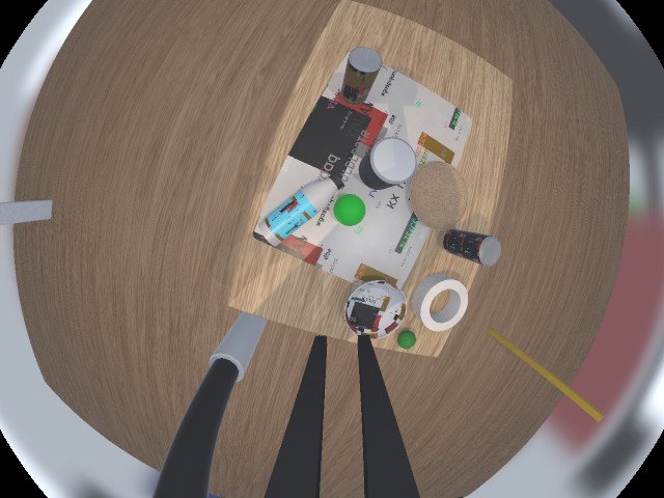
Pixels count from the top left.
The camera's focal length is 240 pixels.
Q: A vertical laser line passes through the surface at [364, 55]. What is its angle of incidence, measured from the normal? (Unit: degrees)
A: 0°.
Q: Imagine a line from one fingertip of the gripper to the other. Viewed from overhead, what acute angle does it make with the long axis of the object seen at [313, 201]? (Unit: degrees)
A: 36°.
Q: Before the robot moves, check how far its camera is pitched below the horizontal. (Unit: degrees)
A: 80°.
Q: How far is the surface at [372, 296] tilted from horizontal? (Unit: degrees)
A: 0°.
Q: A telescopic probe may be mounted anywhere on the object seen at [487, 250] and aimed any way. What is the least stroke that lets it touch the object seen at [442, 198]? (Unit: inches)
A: 0.3 inches.
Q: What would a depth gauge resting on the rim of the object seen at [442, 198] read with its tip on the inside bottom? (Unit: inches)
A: 0.5 inches.
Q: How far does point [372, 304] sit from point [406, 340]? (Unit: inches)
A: 4.2 inches.
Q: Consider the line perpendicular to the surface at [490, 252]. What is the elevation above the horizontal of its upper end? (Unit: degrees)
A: 90°.
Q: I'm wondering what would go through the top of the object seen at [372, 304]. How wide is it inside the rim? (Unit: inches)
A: 4.9 inches.
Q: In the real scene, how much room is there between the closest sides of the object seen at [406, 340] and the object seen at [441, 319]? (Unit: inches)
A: 1.2 inches.
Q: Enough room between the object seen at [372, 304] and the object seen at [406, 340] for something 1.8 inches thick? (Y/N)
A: N.
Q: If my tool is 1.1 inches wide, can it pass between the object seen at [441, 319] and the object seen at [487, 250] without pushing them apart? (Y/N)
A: Y.
